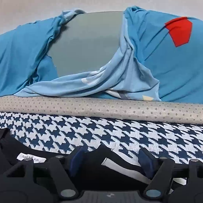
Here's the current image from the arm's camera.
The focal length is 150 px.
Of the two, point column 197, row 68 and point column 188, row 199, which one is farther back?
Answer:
point column 197, row 68
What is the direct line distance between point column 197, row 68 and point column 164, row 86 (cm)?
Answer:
7.0
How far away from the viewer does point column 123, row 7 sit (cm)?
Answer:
26.1
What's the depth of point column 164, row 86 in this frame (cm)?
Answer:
21.8
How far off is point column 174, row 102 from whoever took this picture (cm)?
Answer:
21.8
